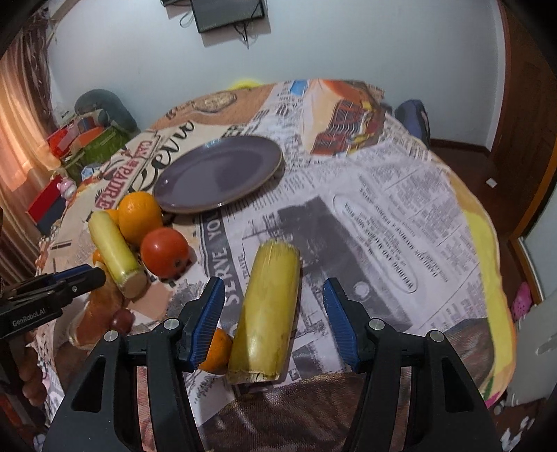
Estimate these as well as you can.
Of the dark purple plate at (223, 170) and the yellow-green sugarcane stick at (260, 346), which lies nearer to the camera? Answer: The yellow-green sugarcane stick.
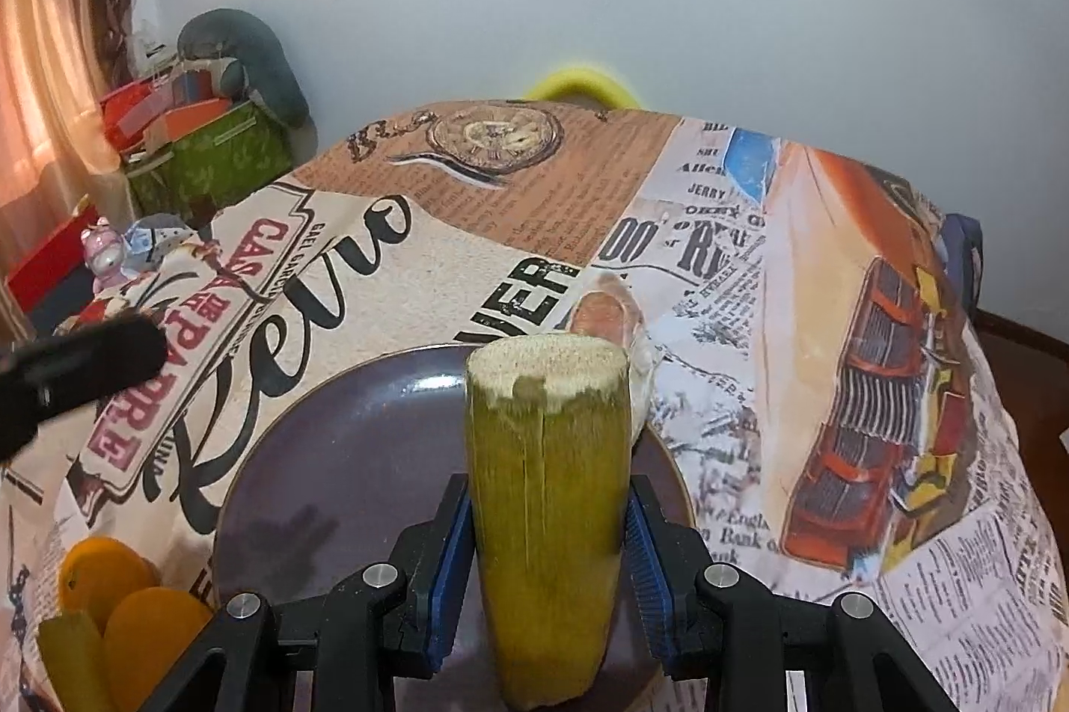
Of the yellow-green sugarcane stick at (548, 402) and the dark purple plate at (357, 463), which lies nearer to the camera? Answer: The yellow-green sugarcane stick.
